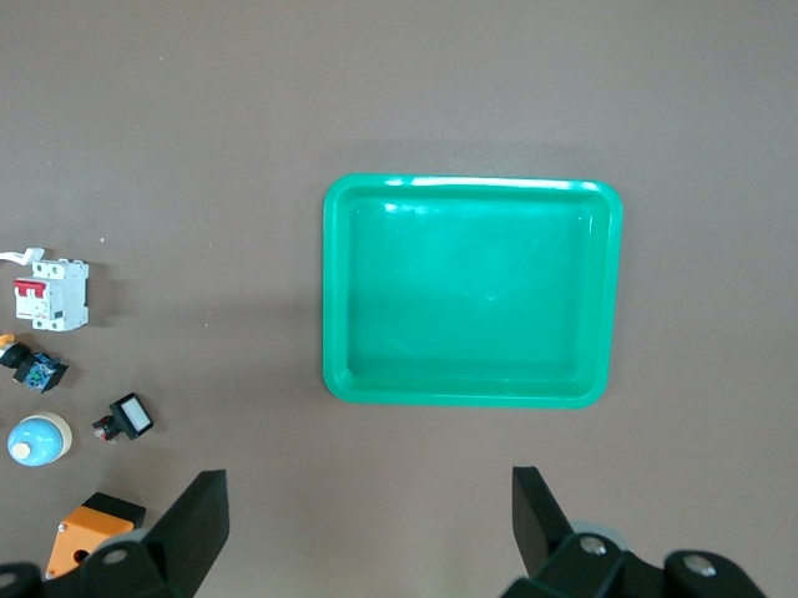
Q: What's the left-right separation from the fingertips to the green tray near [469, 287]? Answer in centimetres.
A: The off-center distance of the green tray near [469, 287] from the gripper centerline is 9.4 centimetres to the right.
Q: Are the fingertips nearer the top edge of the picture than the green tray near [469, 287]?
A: No.
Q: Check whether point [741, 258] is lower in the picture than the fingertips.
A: No.
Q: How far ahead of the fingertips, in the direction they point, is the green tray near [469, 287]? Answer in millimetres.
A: Measured along the approach axis, the fingertips are short of the green tray near [469, 287] by 412 millimetres.
